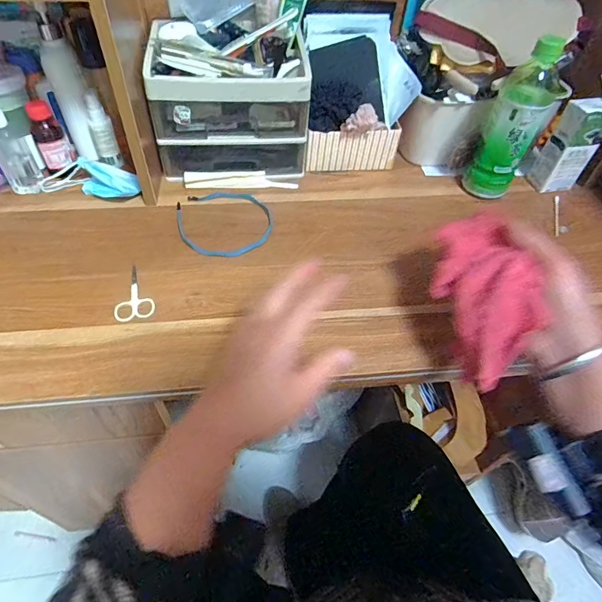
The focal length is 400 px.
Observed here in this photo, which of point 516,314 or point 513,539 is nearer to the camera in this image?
point 516,314

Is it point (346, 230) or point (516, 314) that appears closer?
point (516, 314)

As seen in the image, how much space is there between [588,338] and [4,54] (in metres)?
0.772

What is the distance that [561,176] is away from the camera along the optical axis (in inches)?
24.35

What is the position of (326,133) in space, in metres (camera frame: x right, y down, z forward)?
(0.037, -0.249, 0.582)

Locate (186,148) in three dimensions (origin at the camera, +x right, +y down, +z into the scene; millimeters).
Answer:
(-167, -223, 566)

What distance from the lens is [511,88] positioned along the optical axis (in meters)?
0.543

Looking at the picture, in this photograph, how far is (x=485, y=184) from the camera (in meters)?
0.600

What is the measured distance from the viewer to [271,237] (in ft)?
1.737

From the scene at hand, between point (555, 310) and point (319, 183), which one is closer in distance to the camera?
point (555, 310)

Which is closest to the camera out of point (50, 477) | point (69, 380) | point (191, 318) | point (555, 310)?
point (555, 310)

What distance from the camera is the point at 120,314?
43.9 cm

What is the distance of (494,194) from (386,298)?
278 millimetres

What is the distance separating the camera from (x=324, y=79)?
53.7 centimetres

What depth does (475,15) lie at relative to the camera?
53.4cm

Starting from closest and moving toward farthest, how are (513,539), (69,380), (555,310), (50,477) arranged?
(555,310), (69,380), (50,477), (513,539)

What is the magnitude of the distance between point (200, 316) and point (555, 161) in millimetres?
553

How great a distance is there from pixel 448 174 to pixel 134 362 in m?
0.527

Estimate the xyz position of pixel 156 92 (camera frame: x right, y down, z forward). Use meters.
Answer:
(-0.185, -0.268, 0.494)

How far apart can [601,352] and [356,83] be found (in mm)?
442

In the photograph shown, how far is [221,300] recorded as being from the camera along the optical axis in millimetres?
460

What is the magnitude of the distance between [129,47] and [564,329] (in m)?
0.550

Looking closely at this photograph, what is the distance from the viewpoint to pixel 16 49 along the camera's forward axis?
1.768 feet
